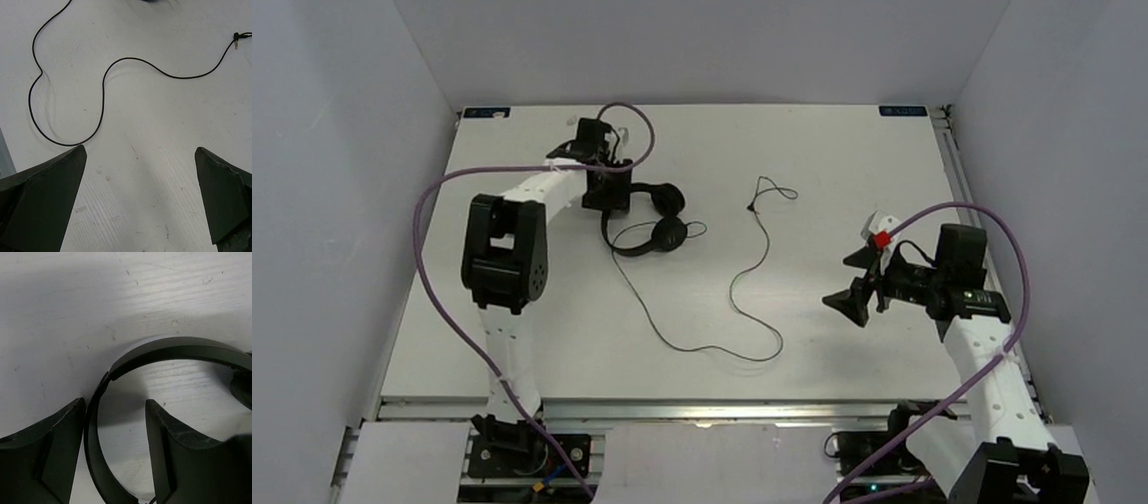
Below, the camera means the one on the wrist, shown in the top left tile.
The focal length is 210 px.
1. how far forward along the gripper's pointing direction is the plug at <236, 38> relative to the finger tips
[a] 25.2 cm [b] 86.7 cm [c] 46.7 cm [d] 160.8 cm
a
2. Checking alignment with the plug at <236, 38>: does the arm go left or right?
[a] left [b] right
b
